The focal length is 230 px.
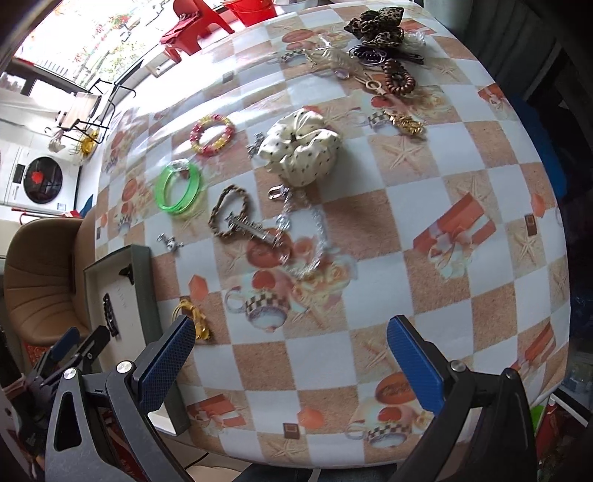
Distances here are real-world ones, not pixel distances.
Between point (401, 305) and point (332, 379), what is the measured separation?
10.2 centimetres

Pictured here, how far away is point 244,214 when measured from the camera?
243 mm

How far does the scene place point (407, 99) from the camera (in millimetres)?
200

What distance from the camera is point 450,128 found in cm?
18.5

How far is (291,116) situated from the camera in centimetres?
23.0

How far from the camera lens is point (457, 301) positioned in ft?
0.583

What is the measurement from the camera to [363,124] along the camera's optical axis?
215 millimetres

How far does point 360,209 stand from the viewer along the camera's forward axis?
0.213 metres

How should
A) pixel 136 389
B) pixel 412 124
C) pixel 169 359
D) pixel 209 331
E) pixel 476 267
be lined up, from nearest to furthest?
pixel 136 389, pixel 169 359, pixel 476 267, pixel 412 124, pixel 209 331

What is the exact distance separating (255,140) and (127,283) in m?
0.296

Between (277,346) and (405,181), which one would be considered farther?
(277,346)

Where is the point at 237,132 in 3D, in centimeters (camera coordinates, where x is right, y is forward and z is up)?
(-6.9, 26.1, 15.6)

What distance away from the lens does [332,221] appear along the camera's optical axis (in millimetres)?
220

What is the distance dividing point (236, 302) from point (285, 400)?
0.419 feet

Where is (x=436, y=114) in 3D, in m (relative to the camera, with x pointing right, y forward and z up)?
(0.171, 0.190, 0.162)

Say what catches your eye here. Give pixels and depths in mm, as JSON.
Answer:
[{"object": "silver key-shaped charm", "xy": [252, 230], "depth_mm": 233}]

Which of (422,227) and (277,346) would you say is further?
(277,346)
